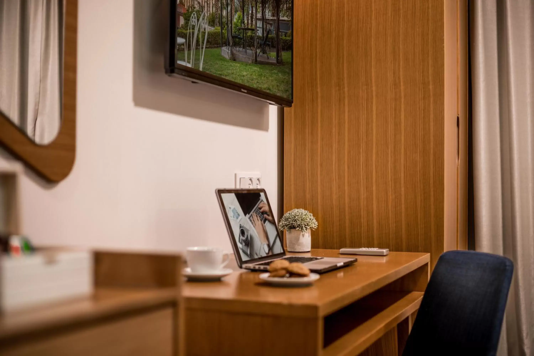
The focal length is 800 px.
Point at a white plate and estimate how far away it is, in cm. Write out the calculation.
Location: (290, 280)
Opposite edges: (259, 278), (318, 278)
Span in pixels = 318 − 259 = 59 px
Real span ≈ 14.0 cm
Depth = focal length × real span ÷ span in pixels = 800 × 14.0 ÷ 59 = 189.8 cm
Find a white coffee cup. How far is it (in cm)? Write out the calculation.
Location: (206, 259)
Opposite edges: (186, 257), (228, 260)
Span in pixels = √((228 − 186)² + (260 − 257)²) = 42 px
Real span ≈ 10.7 cm
Depth = focal length × real span ÷ span in pixels = 800 × 10.7 ÷ 42 = 203.8 cm
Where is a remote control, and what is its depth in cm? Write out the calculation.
Location: (365, 251)
Opposite edges: (339, 251), (389, 251)
Span in pixels = 389 − 339 = 50 px
Real span ≈ 16.0 cm
Depth = focal length × real span ÷ span in pixels = 800 × 16.0 ÷ 50 = 256.0 cm
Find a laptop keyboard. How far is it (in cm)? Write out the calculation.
Location: (291, 260)
Opposite edges: (254, 263), (322, 257)
Span in pixels = √((322 − 254)² + (263 − 257)²) = 68 px
Real span ≈ 19.7 cm
Depth = focal length × real span ÷ span in pixels = 800 × 19.7 ÷ 68 = 231.8 cm
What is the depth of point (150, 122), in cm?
223.2
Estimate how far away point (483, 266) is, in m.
2.19
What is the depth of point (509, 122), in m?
3.29
